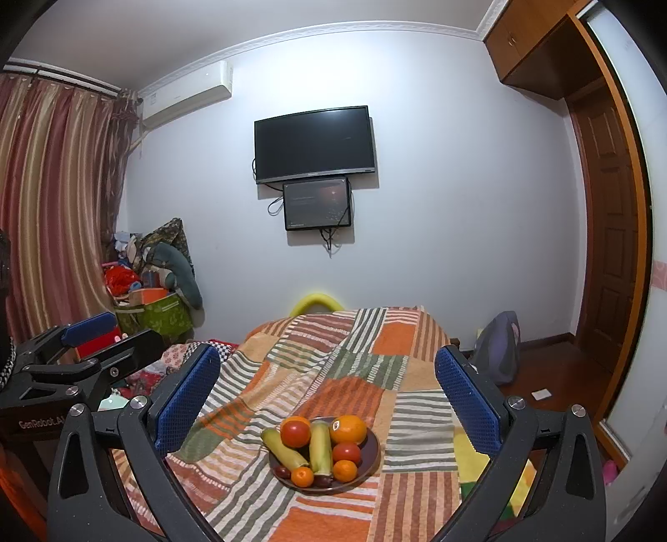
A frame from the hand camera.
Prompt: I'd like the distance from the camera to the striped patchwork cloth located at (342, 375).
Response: approximately 0.636 metres

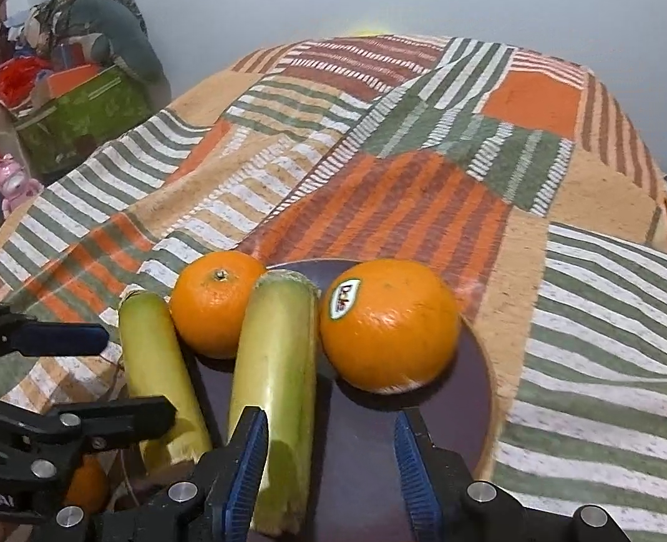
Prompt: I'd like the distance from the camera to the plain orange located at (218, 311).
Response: approximately 0.193 metres

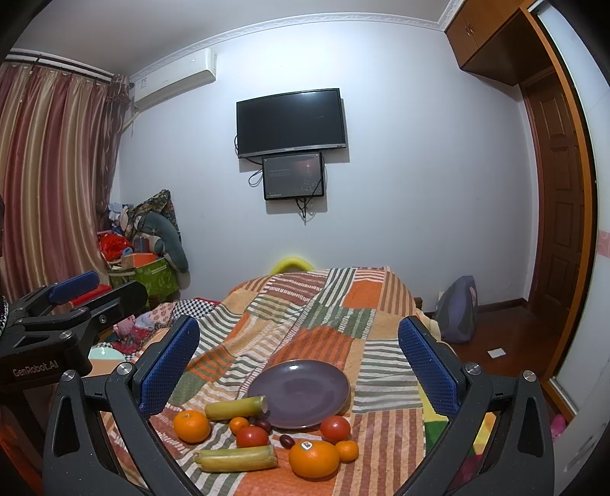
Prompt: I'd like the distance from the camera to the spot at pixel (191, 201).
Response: approximately 1.657 metres

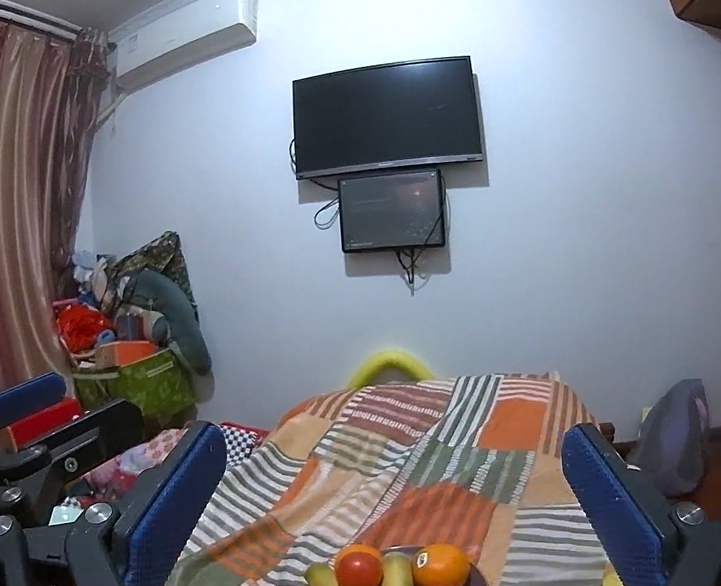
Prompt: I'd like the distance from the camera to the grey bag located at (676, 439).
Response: approximately 1.079 metres

